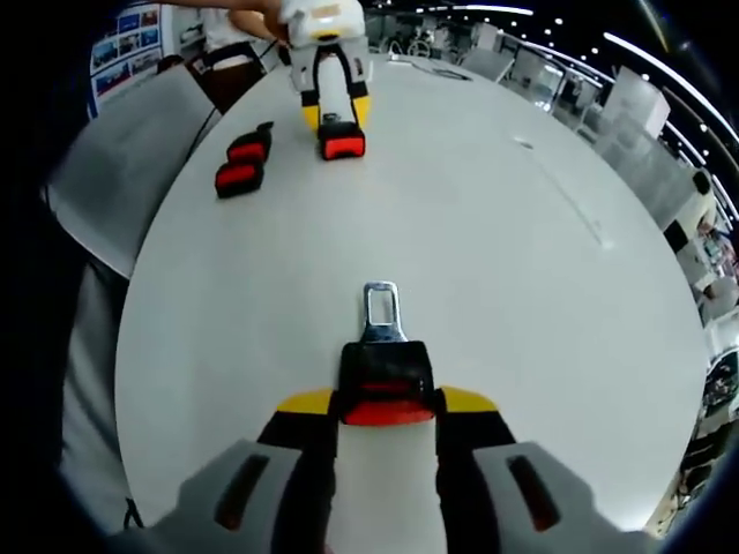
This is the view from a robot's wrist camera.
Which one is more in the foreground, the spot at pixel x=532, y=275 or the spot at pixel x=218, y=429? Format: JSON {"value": "spot at pixel x=218, y=429"}
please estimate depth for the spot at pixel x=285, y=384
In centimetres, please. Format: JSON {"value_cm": 13.5}
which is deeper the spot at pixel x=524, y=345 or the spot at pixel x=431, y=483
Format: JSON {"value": "spot at pixel x=524, y=345"}
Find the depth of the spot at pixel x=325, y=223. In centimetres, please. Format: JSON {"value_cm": 20.2}
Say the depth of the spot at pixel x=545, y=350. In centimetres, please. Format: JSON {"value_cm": 15.5}
